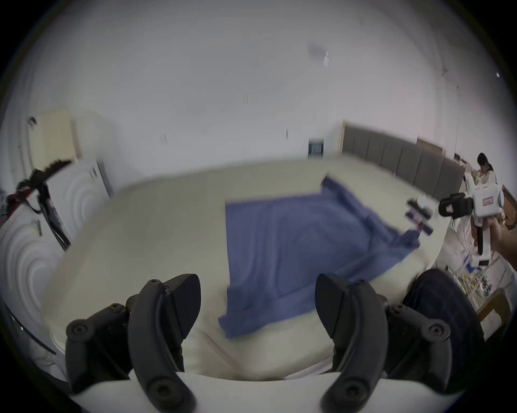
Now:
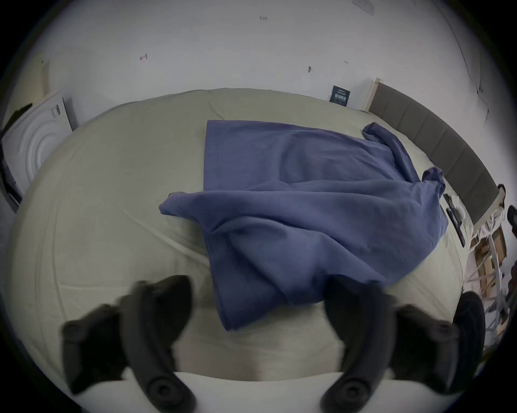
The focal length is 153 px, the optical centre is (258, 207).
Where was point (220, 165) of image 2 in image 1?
[239, 224]
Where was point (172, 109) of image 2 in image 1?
[201, 190]
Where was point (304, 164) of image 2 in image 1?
[275, 217]
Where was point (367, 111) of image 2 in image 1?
[340, 152]
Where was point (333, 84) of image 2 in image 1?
[309, 137]
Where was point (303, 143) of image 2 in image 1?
[276, 206]
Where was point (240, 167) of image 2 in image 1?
[247, 224]
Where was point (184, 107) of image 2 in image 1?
[208, 188]
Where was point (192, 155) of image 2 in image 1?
[226, 220]
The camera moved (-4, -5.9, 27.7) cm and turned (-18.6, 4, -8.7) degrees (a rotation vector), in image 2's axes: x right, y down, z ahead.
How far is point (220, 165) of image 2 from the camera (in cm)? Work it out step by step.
In image 1: (239, 224)
Lens distortion: small
Without the rotation = (239, 224) rotated by (18.6, -4, 8.7) degrees = (229, 170)
Disparity in x = 229 - 220 = 9 px, too small to triangulate
Depth: about 19.0 cm
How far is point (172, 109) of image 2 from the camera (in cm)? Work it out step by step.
In image 1: (201, 190)
Lens distortion: too large to triangulate
Depth: about 34.5 cm
